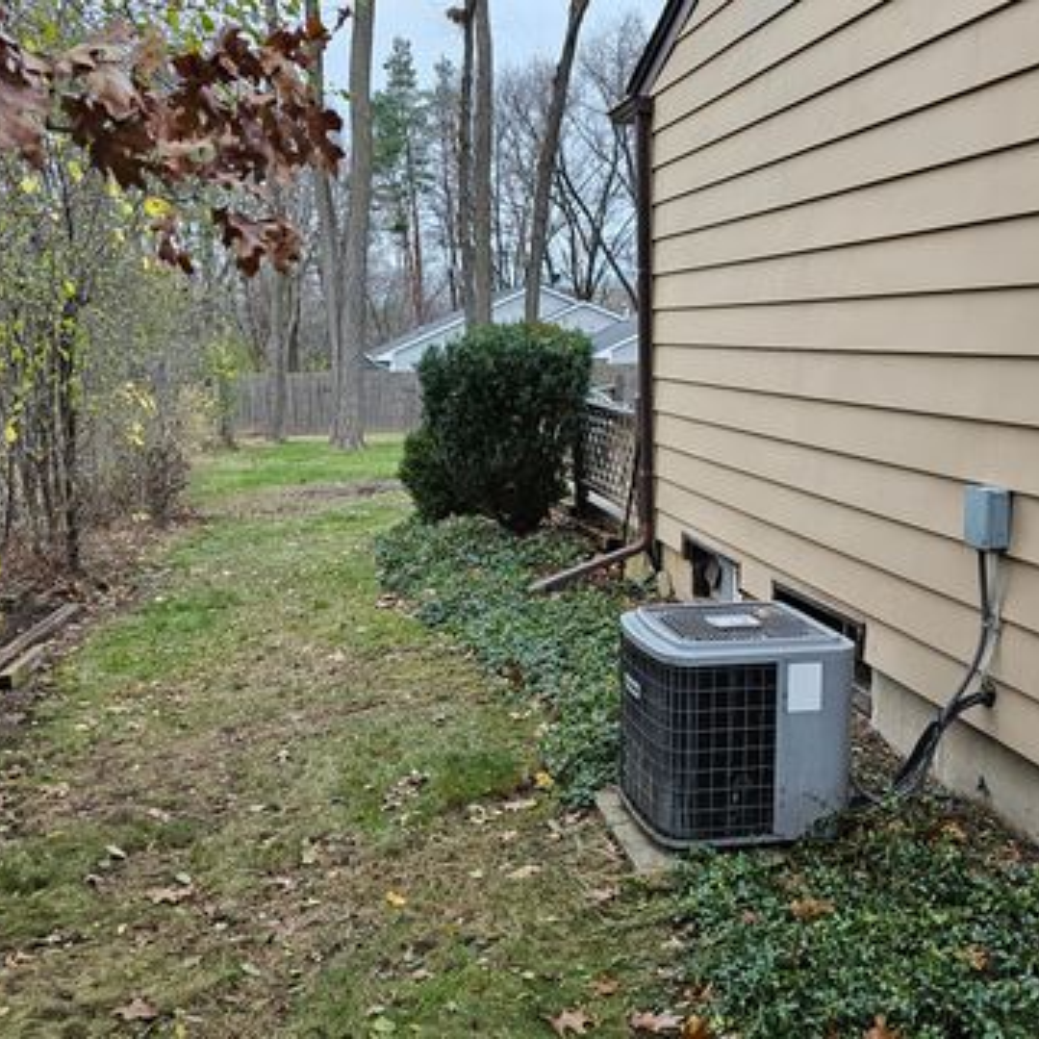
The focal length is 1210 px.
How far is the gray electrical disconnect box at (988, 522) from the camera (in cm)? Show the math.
Edge pixels: (987, 485), (988, 552)
Real size: about 19.0 cm
Size in the image = sqrt((988 - 987)^2 + (552 - 485)^2) = 67 px
Distance = focal length * real size / size in the image = 1210 * 19.0 / 67 = 343.1 cm
